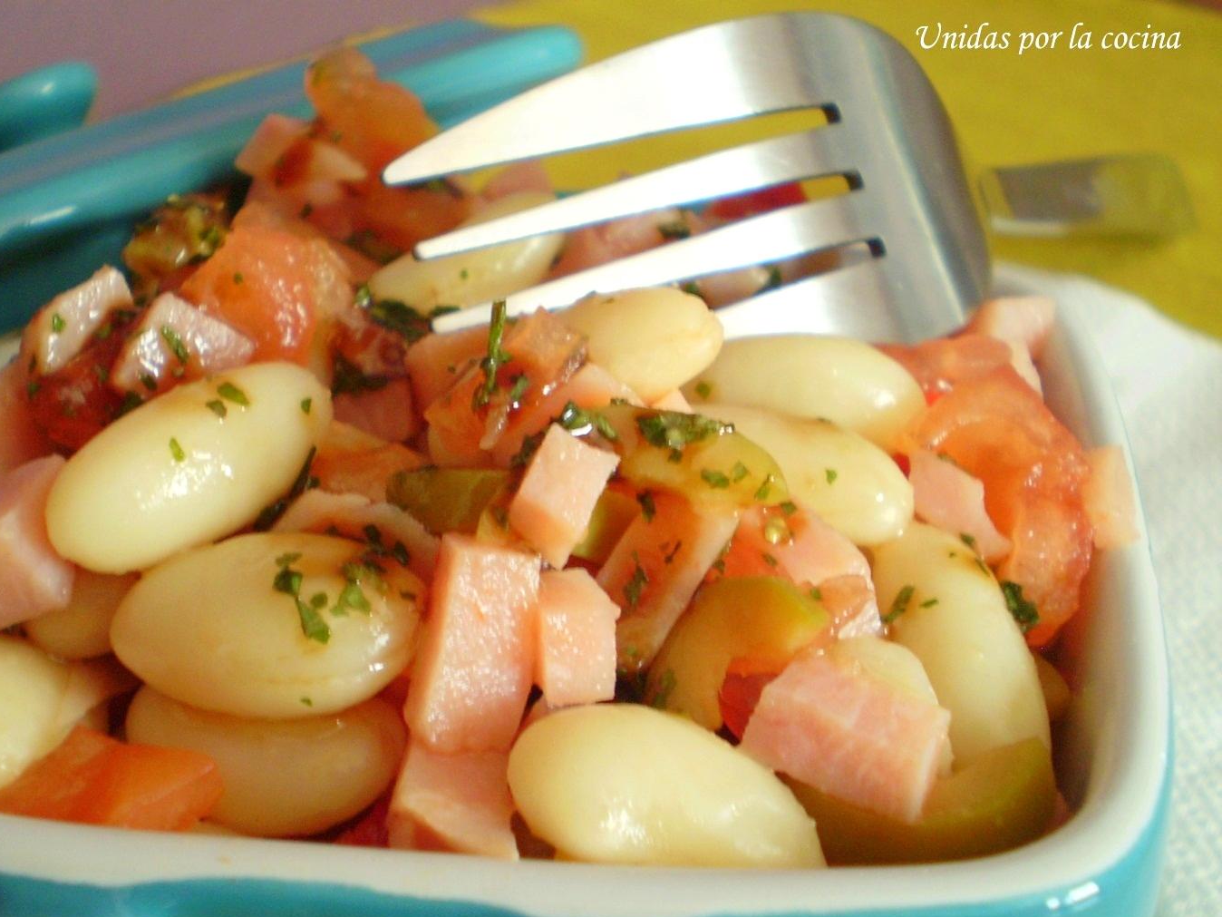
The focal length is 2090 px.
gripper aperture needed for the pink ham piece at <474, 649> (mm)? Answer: 8
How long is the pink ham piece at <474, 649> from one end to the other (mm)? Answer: 15
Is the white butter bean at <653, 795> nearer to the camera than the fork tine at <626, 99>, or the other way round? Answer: white butter bean
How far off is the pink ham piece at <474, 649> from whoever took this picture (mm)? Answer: 152
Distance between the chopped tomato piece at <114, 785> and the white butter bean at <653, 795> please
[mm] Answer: 39
